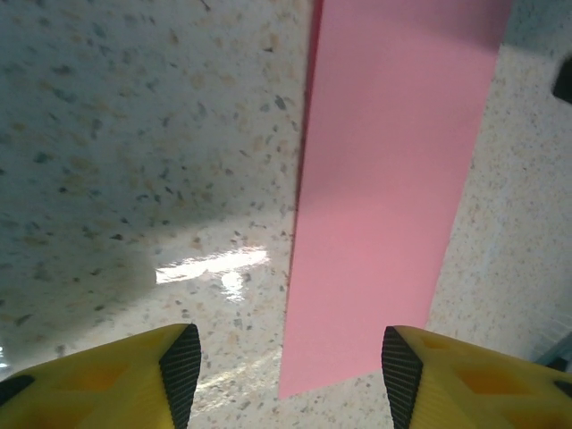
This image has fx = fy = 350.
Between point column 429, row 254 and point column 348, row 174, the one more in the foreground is point column 348, row 174.
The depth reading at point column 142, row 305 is 10.6 centimetres.
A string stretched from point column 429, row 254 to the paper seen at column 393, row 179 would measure 6.0 centimetres.
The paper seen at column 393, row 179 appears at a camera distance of 15.4 centimetres.
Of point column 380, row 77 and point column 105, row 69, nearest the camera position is point column 105, row 69.
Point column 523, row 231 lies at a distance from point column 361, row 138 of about 19.2 centimetres.
